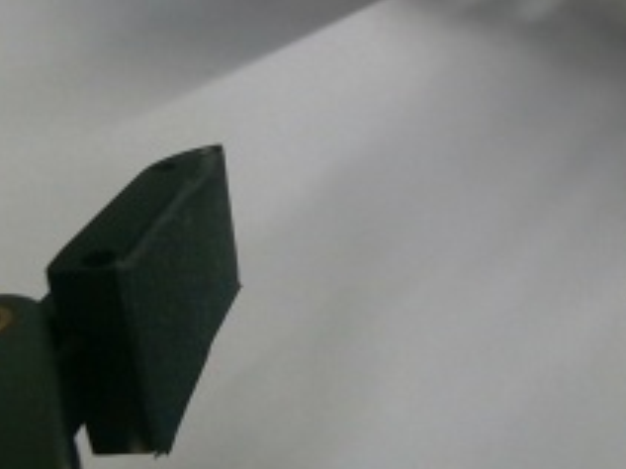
**Seen from the camera, which is farther off, pixel (360,342) or pixel (580,48)?
A: pixel (360,342)
B: pixel (580,48)**
B

**Let me know the depth of pixel (143,464).
A: 61.7 cm
B: 127.0 cm
C: 14.6 cm
D: 30.0 cm**
C

**Is pixel (502,452) or is pixel (218,203) the farther one from the camera?
A: pixel (218,203)
B: pixel (502,452)**
B

**Compute the depth of pixel (404,443) in camera coordinates.
A: 7.3 cm
B: 16.0 cm
C: 35.0 cm
D: 3.4 cm**
B

**How far is pixel (143,464) from pixel (580,48)?
A: 21.6 cm
B: 41.6 cm**
A

